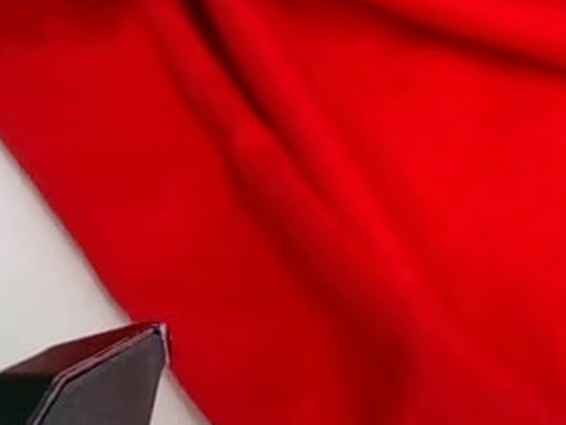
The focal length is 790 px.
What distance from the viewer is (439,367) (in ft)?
0.418

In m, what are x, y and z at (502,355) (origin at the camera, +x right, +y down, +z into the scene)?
(0.039, 0.025, 0.137)

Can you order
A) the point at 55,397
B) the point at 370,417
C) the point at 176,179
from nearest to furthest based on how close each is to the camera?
the point at 55,397
the point at 370,417
the point at 176,179

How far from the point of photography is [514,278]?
149 mm

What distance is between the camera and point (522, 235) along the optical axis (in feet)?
0.510

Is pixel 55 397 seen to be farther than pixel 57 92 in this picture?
No

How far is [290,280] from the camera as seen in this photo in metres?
0.147

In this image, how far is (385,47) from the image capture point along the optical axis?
0.189 m

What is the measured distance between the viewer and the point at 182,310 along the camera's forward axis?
0.146 m

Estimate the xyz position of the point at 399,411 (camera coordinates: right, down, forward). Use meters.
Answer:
(0.019, 0.032, 0.126)

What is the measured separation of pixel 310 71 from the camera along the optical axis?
0.183m

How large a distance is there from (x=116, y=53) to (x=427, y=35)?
0.072m

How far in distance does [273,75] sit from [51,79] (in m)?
0.048

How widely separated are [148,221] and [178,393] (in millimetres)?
36

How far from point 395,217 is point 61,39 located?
0.087 m

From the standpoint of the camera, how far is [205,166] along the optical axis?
16.6 cm

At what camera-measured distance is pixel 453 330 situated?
0.136 m

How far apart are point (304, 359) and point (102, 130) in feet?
0.225

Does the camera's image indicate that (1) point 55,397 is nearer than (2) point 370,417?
Yes

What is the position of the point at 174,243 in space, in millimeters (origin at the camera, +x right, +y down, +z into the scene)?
(-20, 6, 155)

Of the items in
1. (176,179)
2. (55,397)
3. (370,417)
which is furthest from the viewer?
(176,179)

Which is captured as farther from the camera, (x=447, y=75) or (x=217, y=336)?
(x=447, y=75)

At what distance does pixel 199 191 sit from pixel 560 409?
81 mm
